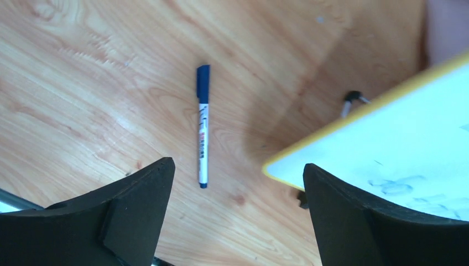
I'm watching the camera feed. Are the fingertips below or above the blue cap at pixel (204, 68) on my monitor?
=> Below.
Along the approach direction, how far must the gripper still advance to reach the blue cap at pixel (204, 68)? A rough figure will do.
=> 14 centimeters.
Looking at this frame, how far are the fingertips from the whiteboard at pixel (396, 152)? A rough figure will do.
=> 14 centimeters.
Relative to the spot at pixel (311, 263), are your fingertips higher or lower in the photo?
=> Higher.
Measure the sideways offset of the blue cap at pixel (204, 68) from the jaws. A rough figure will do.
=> Left: 4 centimeters.
